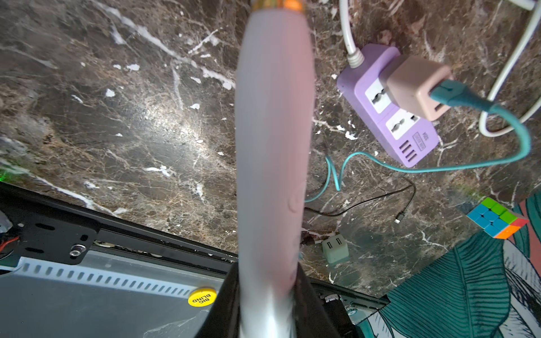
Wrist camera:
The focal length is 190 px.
What's the distance from my viewpoint to the surface at (326, 130)? A rough figure will do.
23cm

If you stretched a string from the small green adapter at (334, 248) straight to the surface at (42, 82), how long would it be? A rough figure will do.
41cm

Of the small green adapter at (334, 248) and the surface at (171, 191), which has the smaller depth?
the surface at (171, 191)

What's the as-the-crow-flies distance from the surface at (293, 212) to the surface at (326, 130)? A rough figure will do.
19cm

From where this photo was taken, how far away is the surface at (352, 196)? A rough figure will do.
31cm

In this picture, how far from the camera is the surface at (115, 104)? A rough figure will do.
17cm

Which is closer to the camera if you compare the surface at (293, 212) and the surface at (385, 57)?
the surface at (293, 212)

